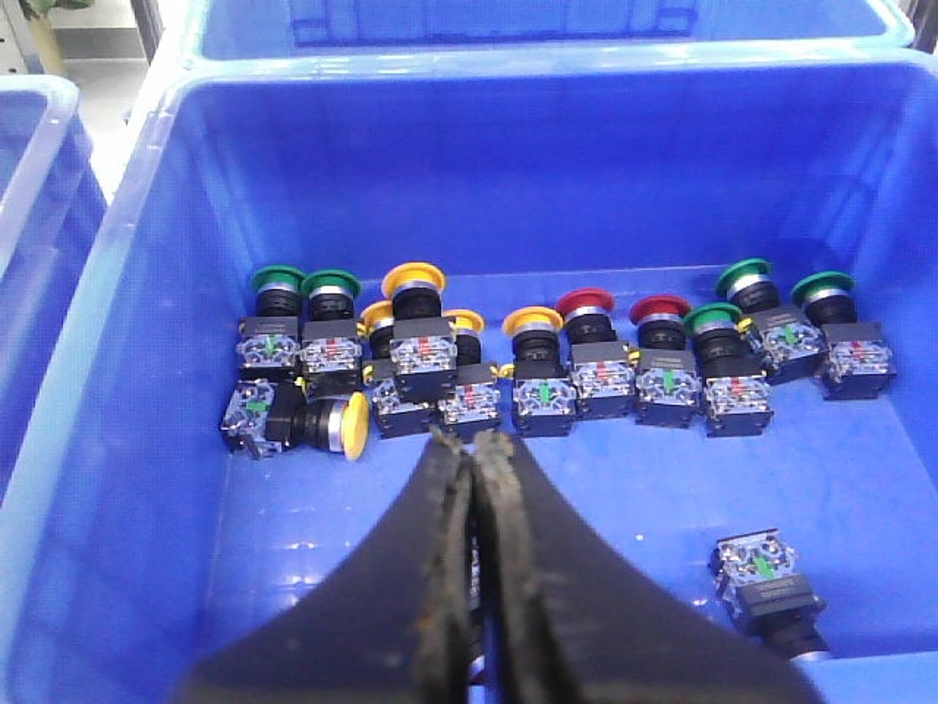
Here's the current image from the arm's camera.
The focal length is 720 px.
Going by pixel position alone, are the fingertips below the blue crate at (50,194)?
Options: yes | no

yes

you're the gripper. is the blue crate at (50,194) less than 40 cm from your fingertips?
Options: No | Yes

Yes

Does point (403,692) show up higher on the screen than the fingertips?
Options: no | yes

no

